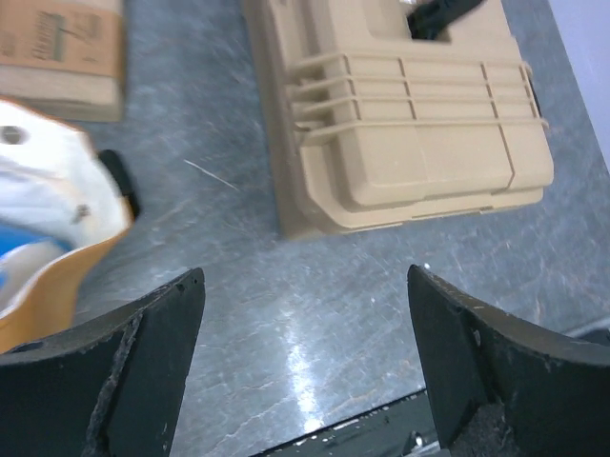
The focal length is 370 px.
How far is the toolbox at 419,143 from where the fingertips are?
I'd put it at 17.6 centimetres.

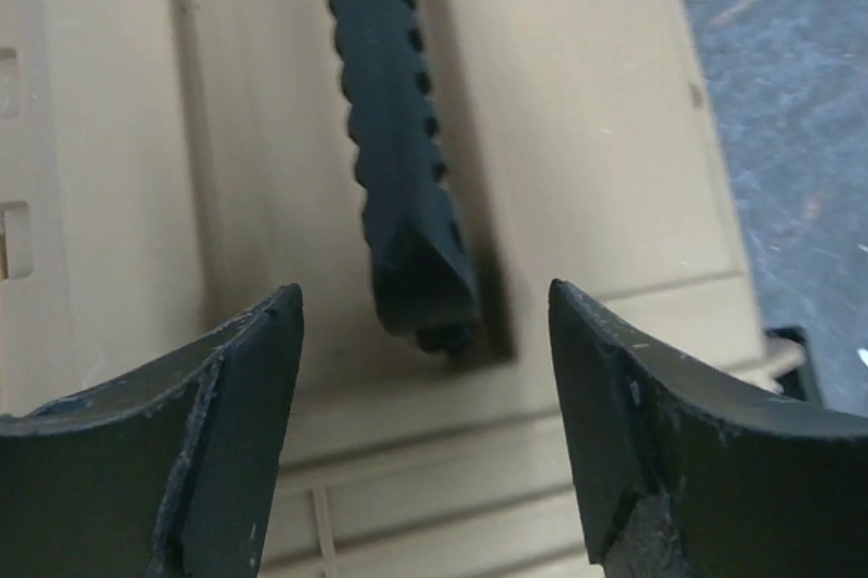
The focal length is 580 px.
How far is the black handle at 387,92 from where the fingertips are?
I'd put it at 5.6 centimetres.

